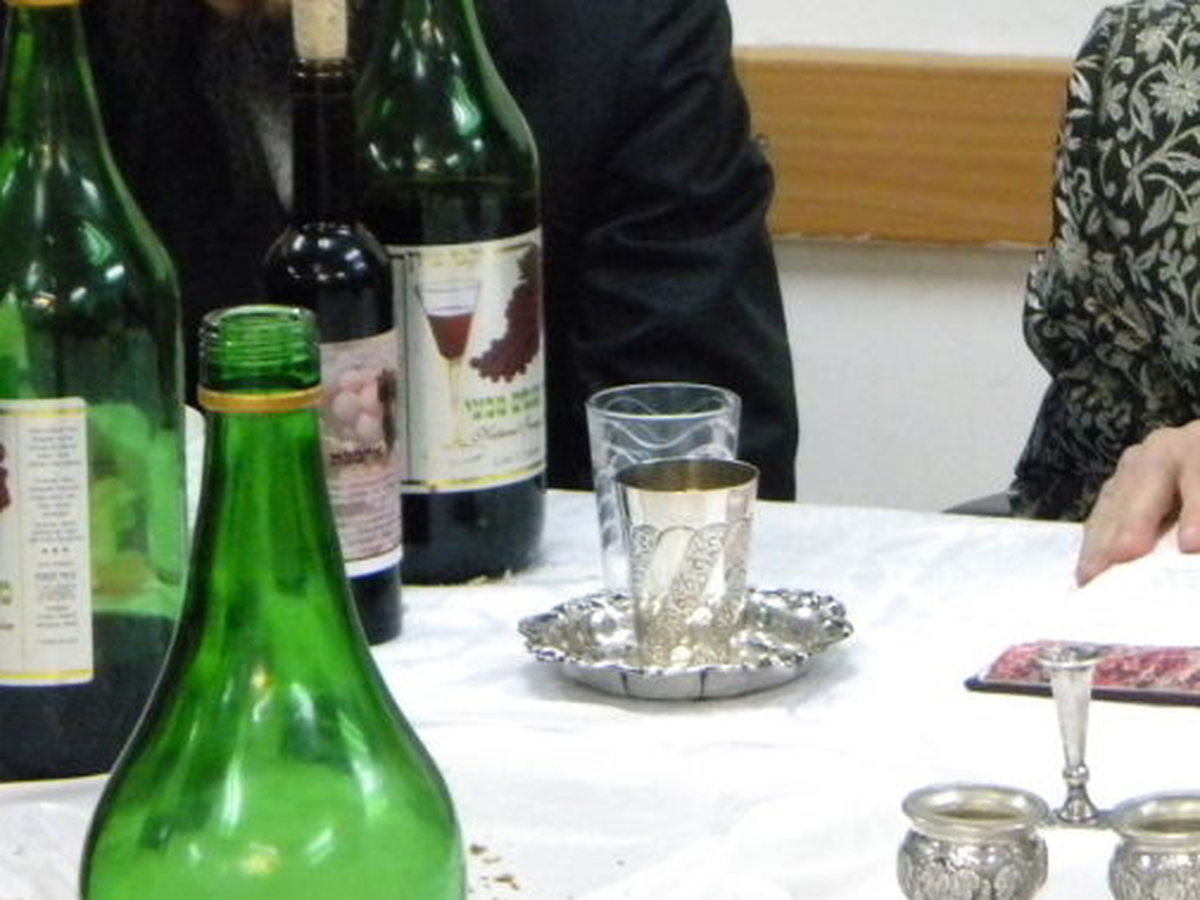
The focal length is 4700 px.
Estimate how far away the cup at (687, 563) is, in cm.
191.0
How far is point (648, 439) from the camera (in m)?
2.01
